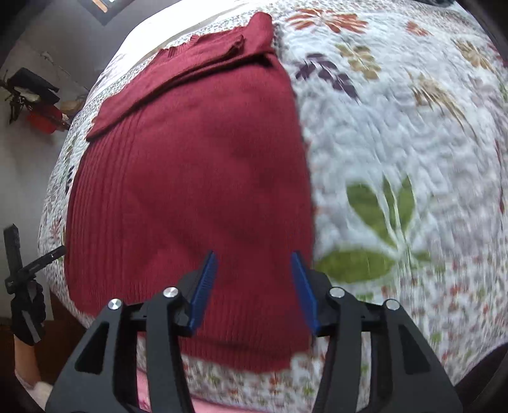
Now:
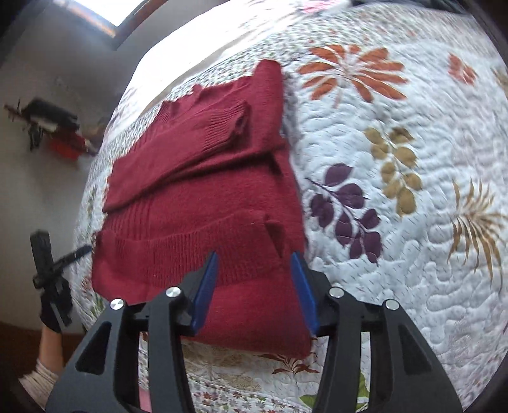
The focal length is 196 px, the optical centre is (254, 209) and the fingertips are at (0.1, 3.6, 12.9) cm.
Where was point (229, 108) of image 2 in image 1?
[226, 40]
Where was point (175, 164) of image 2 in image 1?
[173, 75]
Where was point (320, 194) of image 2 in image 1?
[304, 64]
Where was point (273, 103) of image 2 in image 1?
[266, 30]
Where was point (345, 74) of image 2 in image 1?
[321, 20]
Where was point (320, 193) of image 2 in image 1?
[304, 63]
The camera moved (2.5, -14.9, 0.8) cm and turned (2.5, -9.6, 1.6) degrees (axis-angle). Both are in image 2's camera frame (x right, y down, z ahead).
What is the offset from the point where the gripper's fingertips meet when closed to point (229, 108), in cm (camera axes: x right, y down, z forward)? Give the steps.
Same point in image 1: (226, 40)
Lens distortion: too large to triangulate
Estimated depth ≈ 27.4 cm
Right of the camera ≈ -3.8 cm
Down from the camera ≈ -15.5 cm
Offset = (right, down, depth) − fingertips = (-3.8, -15.5, 27.4) − (0.1, 3.6, 12.9) = (-3.9, -19.1, 14.5) cm
Between the fingers? no
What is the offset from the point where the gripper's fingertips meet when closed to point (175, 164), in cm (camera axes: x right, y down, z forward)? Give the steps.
Same point in image 1: (173, 75)
Lens distortion: too large to triangulate
Estimated depth ≈ 28.5 cm
Right of the camera ≈ -12.4 cm
Down from the camera ≈ -7.1 cm
Offset = (right, down, depth) − fingertips = (-12.4, -7.1, 28.5) − (0.1, 3.6, 12.9) = (-12.5, -10.7, 15.6) cm
Between the fingers? no
